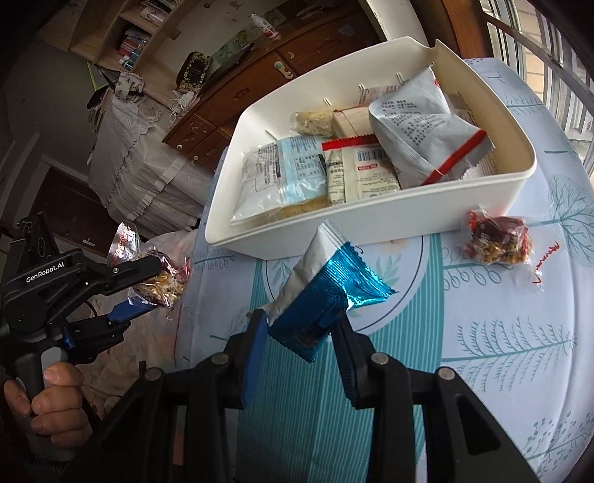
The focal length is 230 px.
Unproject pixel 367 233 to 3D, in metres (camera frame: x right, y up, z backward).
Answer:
(0.060, 0.007, -0.190)

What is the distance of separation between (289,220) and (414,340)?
0.145m

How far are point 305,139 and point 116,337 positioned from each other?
0.991 feet

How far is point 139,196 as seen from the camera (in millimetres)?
1376

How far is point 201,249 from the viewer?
41.4cm

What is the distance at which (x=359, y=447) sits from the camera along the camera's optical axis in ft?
0.471

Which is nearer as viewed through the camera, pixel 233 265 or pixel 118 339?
pixel 118 339

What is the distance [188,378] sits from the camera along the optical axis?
0.061m

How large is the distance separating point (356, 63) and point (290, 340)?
0.326 meters

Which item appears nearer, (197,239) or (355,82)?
(355,82)

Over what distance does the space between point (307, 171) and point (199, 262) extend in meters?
0.292

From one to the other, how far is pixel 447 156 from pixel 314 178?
0.385 ft

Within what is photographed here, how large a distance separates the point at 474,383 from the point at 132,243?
0.309 meters

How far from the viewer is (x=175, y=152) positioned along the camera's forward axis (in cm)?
119.5

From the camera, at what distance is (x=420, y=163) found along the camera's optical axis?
0.436 ft

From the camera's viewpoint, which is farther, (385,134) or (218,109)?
(218,109)

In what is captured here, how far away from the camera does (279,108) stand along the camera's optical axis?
0.318m

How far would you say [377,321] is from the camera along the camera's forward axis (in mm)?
190

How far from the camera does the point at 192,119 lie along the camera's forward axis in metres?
0.910

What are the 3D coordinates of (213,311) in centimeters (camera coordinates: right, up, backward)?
(-13.1, -10.8, -33.0)

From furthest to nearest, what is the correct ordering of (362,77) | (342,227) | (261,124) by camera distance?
(261,124), (362,77), (342,227)

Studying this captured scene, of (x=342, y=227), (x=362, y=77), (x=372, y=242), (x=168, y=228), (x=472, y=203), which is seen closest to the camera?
(x=472, y=203)

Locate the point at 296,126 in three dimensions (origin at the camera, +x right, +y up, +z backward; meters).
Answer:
(-0.001, 0.143, -0.259)
